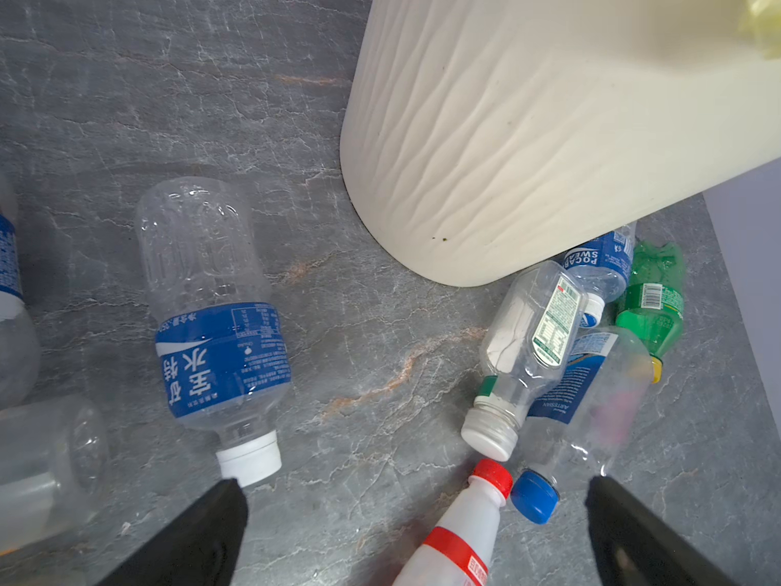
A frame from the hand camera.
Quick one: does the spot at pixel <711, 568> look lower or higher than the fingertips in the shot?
The spot at pixel <711, 568> is lower in the shot.
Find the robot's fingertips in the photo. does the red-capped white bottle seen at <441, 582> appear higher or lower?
In the photo, the red-capped white bottle seen at <441, 582> appears lower than the robot's fingertips.
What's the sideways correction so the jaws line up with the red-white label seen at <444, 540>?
It's 2.6 centimetres right.
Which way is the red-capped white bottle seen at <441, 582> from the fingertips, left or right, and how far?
It's 2.1 centimetres right.
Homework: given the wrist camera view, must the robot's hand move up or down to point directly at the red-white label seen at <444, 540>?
Down from the camera's view.
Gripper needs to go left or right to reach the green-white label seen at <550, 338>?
Right, as far as I can tell.
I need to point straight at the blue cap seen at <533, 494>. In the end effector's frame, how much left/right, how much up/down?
To center the blue cap seen at <533, 494> on the tool axis, the gripper moves 9.6 centimetres right and 14.9 centimetres down.
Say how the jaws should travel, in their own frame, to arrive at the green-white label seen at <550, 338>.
The gripper should go 11.9 centimetres right, 6.3 centimetres down and 17.7 centimetres forward.
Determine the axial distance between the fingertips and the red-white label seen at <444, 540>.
Approximately 7.9 centimetres.
